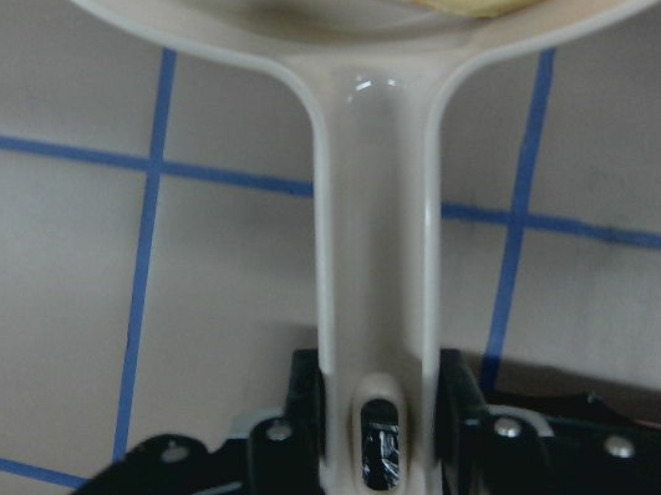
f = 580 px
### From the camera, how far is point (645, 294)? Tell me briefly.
The depth is 0.351 meters.

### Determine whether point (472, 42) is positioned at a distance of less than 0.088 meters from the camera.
No.

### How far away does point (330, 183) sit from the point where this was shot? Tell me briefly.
Maybe 0.162 meters.

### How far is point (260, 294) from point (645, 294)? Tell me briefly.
It's about 0.239 meters.

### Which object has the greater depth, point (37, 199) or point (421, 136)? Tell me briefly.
Point (37, 199) is further away.

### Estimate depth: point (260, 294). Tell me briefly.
Depth: 0.384 meters.

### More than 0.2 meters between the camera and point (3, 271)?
Yes.

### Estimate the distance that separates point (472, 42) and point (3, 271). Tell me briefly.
My estimate is 0.365 meters.

